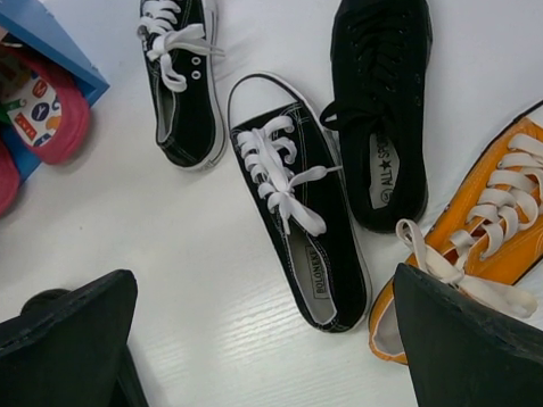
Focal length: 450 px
* **all-black shoe (x, y):** [379, 92]
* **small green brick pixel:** No small green brick in view.
